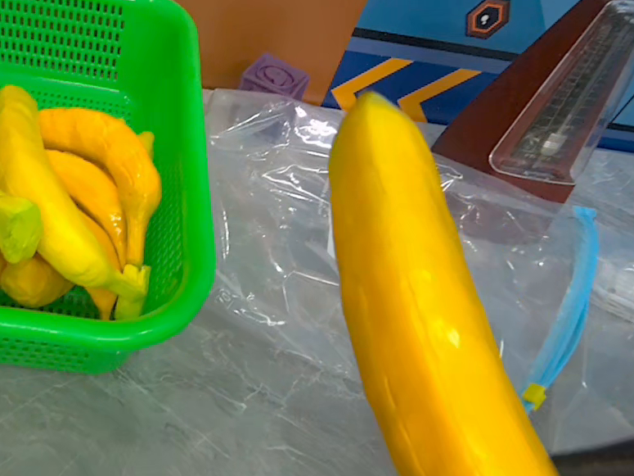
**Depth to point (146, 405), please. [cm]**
Approx. 34.3 cm.

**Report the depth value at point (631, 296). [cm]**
Approx. 59.5 cm.

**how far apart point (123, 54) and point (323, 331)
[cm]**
Approx. 31.7 cm.

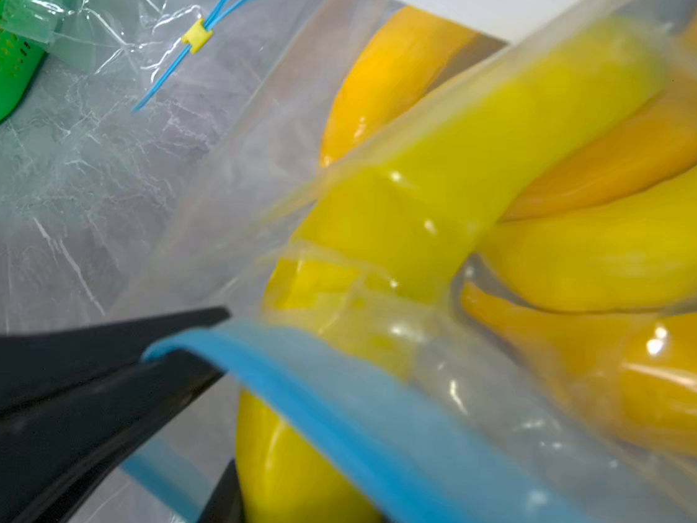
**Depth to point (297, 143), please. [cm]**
Approx. 22.3 cm.

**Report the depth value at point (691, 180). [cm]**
Approx. 11.8 cm.

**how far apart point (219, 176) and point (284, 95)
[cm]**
Approx. 5.8 cm.

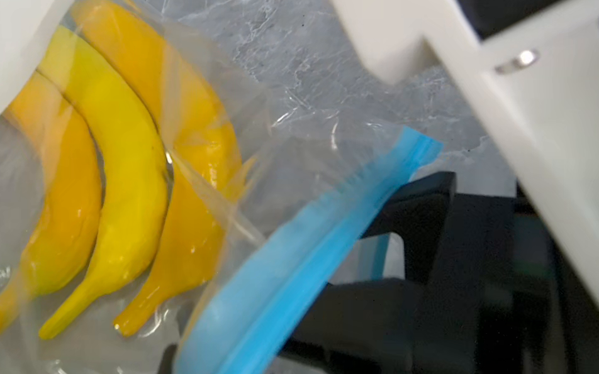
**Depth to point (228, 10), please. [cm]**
Approx. 29.1 cm.

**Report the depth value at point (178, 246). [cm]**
Approx. 19.9 cm.

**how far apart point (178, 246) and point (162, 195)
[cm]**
Approx. 2.4 cm.

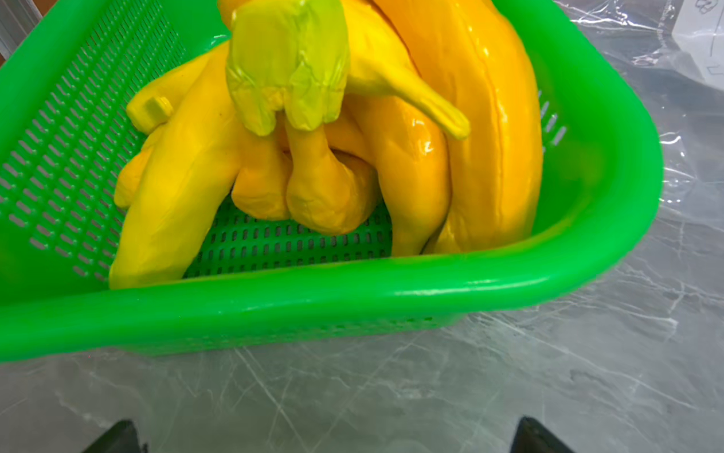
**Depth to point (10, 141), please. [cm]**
Approx. 15.8 cm.

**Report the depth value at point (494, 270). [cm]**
Approx. 9.9 cm.

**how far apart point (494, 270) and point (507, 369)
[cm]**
Approx. 10.3 cm.

